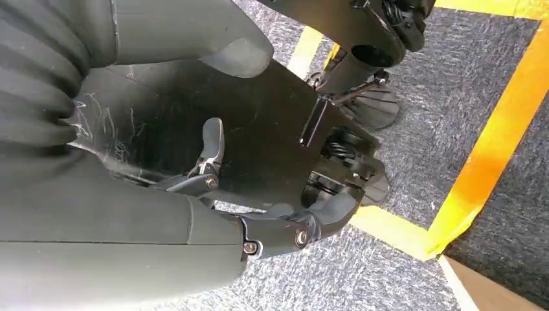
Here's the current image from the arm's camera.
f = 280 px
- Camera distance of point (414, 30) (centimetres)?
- As far as I can tell, point (414, 30) is 23.4 centimetres from the camera.
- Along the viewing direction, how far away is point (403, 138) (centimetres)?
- The camera sees point (403, 138) at a depth of 49.4 centimetres.
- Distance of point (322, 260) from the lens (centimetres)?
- Point (322, 260) has a depth from the camera of 53.4 centimetres.
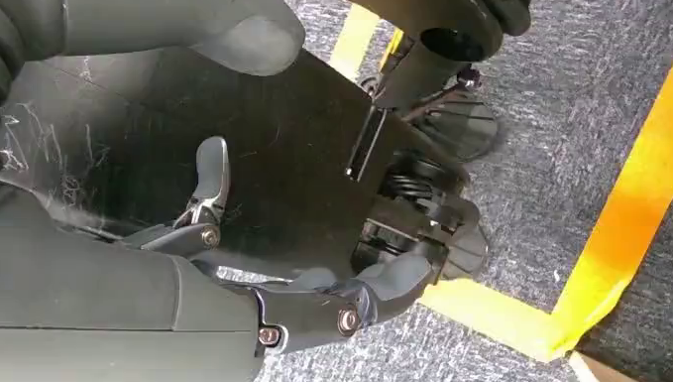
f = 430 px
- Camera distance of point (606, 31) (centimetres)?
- As far as I can tell, point (606, 31) is 47.9 centimetres from the camera.
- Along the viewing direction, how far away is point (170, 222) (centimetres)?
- The camera sees point (170, 222) at a depth of 14.7 centimetres.
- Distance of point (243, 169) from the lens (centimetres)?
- Point (243, 169) has a depth from the camera of 16.1 centimetres.
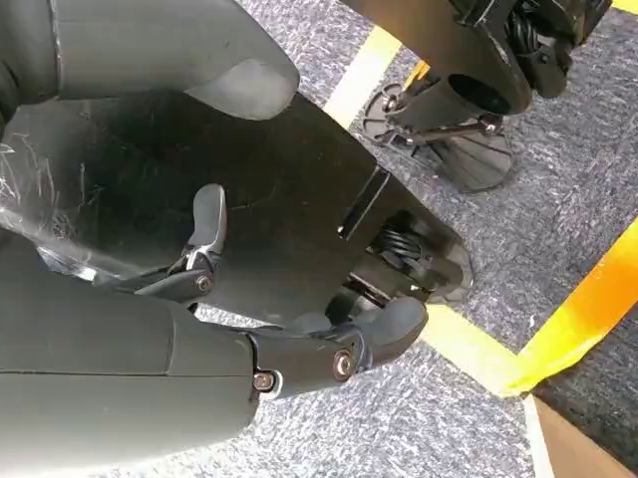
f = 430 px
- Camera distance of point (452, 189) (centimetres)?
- As far as I can tell, point (452, 189) is 52.8 centimetres from the camera.
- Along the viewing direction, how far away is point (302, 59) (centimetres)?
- The camera sees point (302, 59) at a depth of 64.3 centimetres.
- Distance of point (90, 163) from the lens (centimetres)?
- Point (90, 163) has a depth from the camera of 13.8 centimetres.
